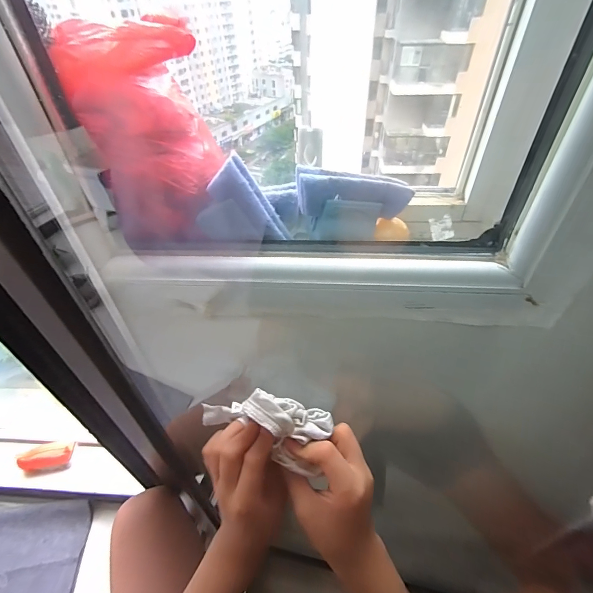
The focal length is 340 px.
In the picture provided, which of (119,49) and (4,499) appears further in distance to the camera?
(4,499)

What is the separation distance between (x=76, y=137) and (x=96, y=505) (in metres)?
0.941

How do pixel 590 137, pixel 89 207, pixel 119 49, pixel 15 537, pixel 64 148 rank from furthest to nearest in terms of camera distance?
pixel 15 537 > pixel 89 207 > pixel 64 148 > pixel 119 49 > pixel 590 137

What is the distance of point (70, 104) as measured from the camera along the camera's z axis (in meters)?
0.277

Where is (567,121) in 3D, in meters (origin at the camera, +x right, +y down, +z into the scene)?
(0.189, -0.122, 0.235)

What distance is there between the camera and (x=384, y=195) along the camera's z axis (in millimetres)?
350

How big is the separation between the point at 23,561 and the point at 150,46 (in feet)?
3.633

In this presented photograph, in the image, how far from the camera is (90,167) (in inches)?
12.19

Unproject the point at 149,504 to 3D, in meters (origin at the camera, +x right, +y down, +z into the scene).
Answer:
(-0.221, 0.313, 0.506)

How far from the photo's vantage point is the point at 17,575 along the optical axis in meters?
0.769

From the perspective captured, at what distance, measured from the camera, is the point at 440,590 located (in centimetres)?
69.3

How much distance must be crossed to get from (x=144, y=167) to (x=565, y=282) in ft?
1.356

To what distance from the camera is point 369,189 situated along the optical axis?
338mm

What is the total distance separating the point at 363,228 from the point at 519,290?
16.0 cm

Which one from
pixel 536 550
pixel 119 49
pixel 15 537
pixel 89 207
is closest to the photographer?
pixel 119 49

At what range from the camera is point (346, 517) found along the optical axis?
0.844 feet

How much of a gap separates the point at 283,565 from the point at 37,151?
92.3 centimetres

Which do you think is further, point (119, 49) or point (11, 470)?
point (11, 470)

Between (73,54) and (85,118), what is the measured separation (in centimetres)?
4.7

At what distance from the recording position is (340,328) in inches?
13.96

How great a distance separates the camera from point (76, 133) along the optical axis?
11.31 inches

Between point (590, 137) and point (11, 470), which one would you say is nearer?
point (590, 137)

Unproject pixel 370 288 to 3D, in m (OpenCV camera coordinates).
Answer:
(0.075, -0.008, 0.340)
